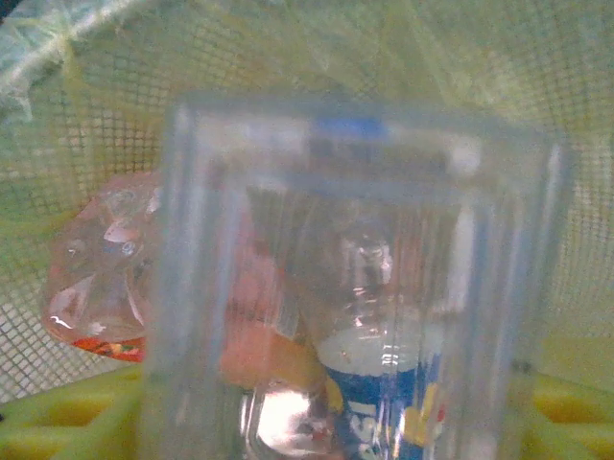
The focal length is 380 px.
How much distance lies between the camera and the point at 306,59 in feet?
0.39

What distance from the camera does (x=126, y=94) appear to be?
103 millimetres

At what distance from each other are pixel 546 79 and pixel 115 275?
137mm

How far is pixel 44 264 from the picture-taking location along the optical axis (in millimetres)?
114

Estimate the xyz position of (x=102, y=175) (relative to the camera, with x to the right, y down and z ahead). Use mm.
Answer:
(-63, -18, 113)

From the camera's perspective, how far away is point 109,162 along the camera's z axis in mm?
113

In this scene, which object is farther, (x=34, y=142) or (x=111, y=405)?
(x=34, y=142)

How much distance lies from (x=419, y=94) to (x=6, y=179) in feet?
0.41

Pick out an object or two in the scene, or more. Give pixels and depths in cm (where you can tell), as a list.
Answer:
- crushed orange-labelled bottle (96,278): 10.3 cm
- clear bottle (355,240)

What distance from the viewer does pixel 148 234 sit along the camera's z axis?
0.343 feet

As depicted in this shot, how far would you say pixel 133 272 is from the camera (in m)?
0.10

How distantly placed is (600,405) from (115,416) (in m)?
0.08

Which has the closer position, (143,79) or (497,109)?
(143,79)

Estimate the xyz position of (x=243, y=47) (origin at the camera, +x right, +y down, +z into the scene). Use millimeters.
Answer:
(-19, -54, 107)

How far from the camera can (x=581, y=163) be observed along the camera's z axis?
0.425 ft

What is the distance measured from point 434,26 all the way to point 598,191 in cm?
8.7

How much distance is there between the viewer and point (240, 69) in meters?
0.11

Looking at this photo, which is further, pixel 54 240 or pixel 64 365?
pixel 64 365
